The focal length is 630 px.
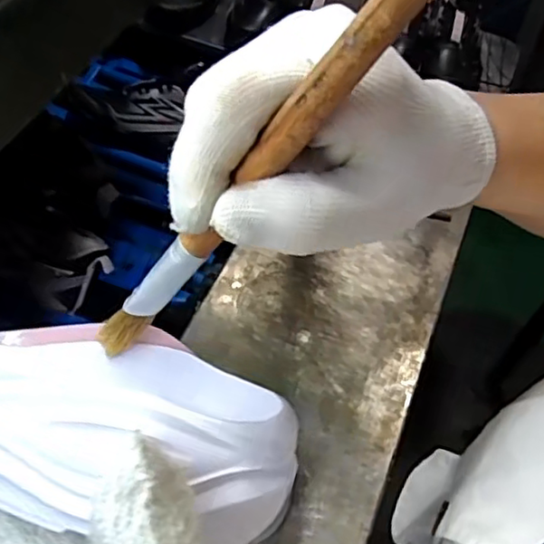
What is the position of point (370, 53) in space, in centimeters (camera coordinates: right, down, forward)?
(2.3, -5.2, 14.4)

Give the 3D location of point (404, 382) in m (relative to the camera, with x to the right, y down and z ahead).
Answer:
(0.133, 0.109, 0.635)

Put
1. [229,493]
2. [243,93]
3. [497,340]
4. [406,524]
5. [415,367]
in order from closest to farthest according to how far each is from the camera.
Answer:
[243,93], [229,493], [406,524], [415,367], [497,340]

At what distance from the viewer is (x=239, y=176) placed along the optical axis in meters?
0.175

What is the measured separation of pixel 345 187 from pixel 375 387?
480 mm

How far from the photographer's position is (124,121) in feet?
2.778

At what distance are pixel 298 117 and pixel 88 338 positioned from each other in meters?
0.130

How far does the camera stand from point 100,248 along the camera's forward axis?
2.251 feet

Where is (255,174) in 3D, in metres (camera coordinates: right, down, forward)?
(-0.004, -0.027, 0.173)

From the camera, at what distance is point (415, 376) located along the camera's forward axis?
2.098 feet

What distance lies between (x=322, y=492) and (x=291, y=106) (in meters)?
0.477

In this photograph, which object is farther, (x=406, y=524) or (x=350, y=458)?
(x=350, y=458)

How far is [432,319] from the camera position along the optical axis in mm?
674

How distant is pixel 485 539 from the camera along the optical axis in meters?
0.271

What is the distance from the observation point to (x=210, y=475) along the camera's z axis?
18.1 centimetres

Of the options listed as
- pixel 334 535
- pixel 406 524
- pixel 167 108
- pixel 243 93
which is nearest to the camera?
pixel 243 93

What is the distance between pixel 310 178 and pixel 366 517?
1.501 feet

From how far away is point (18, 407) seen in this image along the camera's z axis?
172mm

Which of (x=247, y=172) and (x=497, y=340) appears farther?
(x=497, y=340)

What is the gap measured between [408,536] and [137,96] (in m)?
0.653

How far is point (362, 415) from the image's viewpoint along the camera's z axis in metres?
0.614

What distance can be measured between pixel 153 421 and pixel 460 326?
133.1 centimetres

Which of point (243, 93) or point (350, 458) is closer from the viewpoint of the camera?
point (243, 93)
